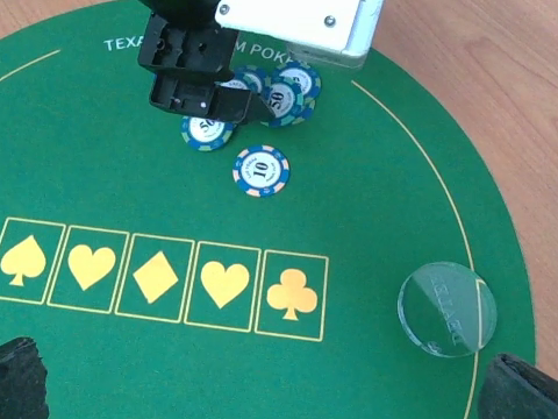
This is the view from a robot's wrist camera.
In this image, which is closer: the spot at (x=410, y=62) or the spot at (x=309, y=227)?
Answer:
spot at (x=309, y=227)
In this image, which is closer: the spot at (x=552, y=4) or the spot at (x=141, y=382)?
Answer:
spot at (x=141, y=382)
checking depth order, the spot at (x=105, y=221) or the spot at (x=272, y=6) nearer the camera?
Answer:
spot at (x=272, y=6)
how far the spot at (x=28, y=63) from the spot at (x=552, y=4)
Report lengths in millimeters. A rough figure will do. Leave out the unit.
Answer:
445
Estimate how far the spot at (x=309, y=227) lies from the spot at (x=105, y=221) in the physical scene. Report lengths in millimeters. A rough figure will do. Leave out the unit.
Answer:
141
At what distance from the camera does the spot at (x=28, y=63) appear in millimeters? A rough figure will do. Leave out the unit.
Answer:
353
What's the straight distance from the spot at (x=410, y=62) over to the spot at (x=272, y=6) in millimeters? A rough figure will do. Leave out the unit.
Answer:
191
